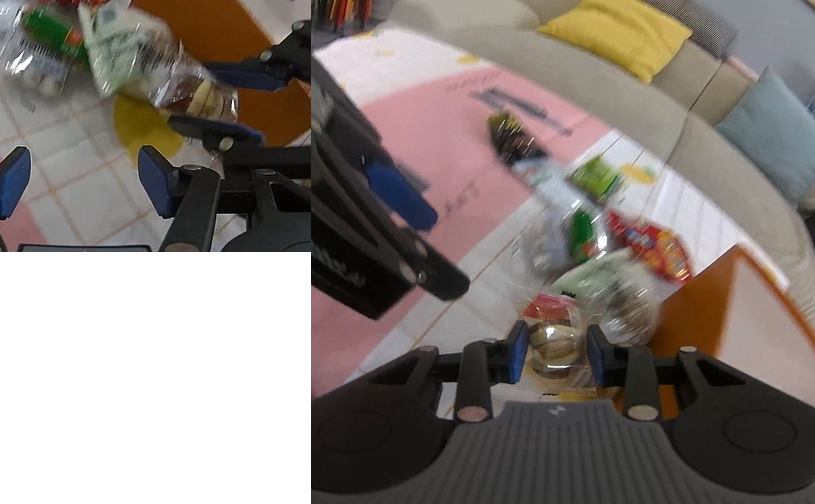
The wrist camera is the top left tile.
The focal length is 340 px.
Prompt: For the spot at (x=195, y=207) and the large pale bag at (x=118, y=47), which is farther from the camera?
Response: the large pale bag at (x=118, y=47)

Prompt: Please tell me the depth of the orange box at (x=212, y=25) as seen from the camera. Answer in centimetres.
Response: about 26.3 centimetres

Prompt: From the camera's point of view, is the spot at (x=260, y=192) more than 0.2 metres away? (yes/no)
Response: no

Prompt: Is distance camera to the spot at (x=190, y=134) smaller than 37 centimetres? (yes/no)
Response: yes

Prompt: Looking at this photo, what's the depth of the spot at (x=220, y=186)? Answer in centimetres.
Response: about 10.0 centimetres

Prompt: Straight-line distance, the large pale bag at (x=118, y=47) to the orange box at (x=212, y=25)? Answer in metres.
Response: about 0.081 metres

